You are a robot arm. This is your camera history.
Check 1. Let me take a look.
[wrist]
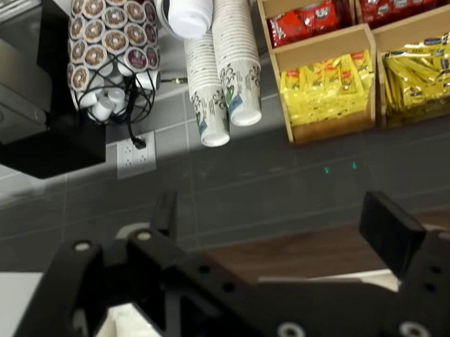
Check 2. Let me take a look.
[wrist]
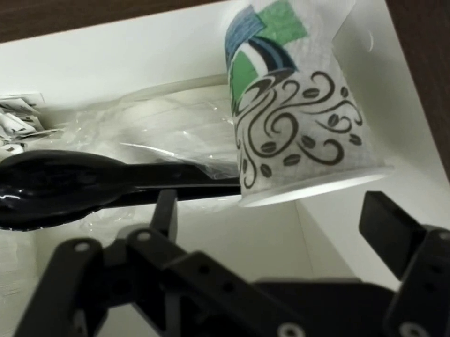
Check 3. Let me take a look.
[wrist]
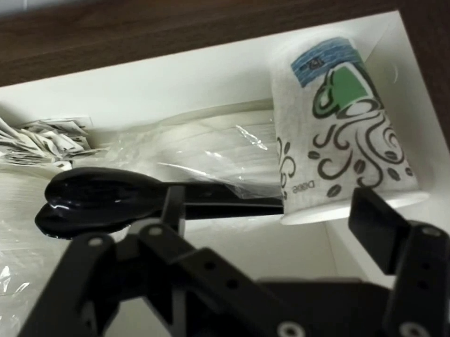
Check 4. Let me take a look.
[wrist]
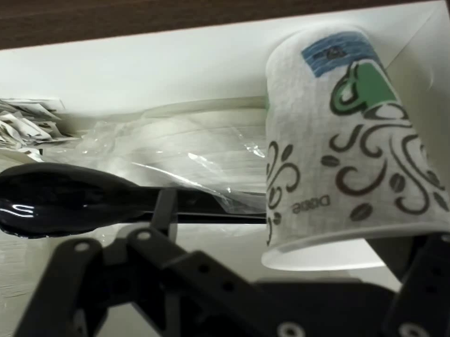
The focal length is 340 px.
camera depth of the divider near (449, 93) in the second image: 190 millimeters
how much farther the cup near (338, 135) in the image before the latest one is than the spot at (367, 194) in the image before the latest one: 39 millimeters
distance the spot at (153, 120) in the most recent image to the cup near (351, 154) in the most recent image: 139 millimeters
